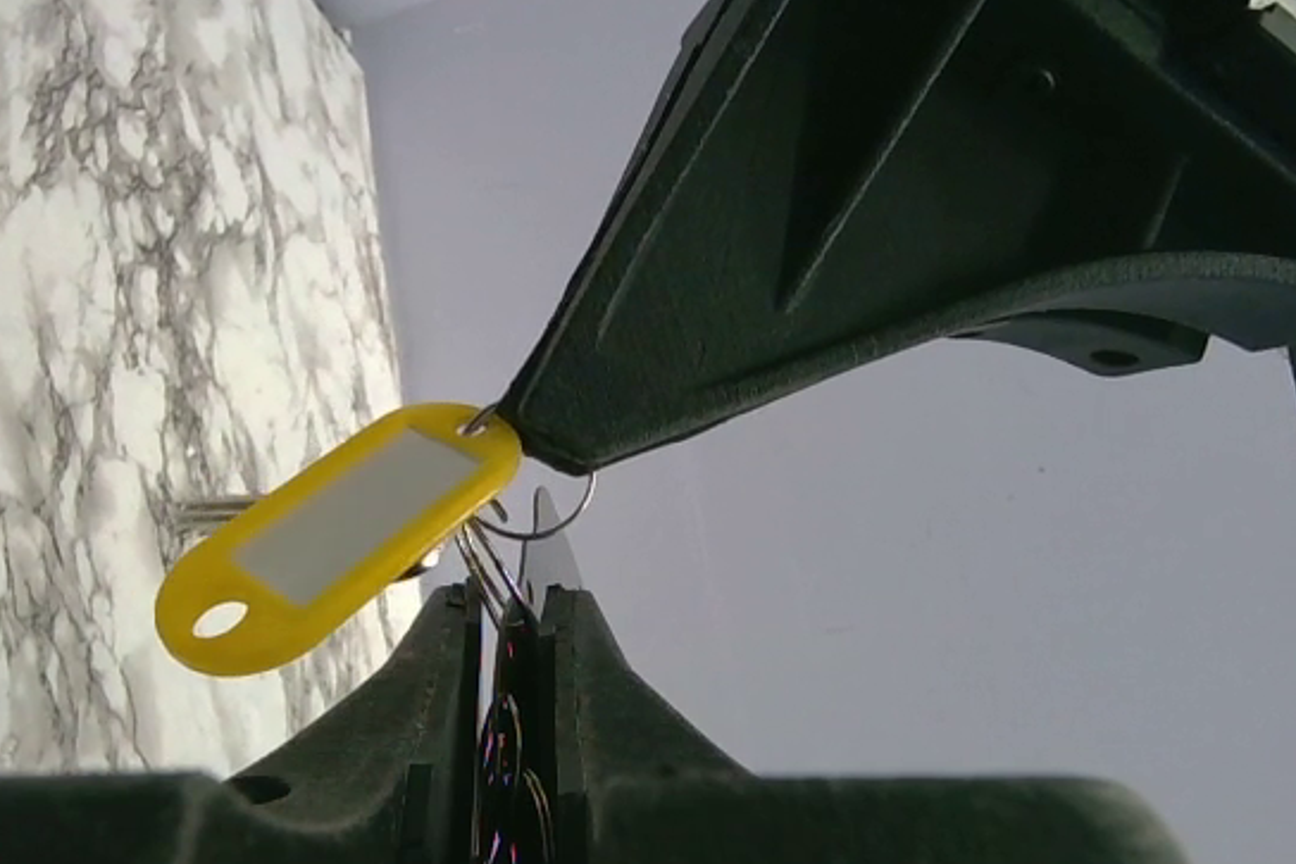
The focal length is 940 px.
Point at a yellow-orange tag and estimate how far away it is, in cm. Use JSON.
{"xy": [294, 565], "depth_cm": 10.0}
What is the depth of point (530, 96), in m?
0.859
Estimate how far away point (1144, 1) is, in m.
0.116
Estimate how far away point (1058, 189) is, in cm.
12.6
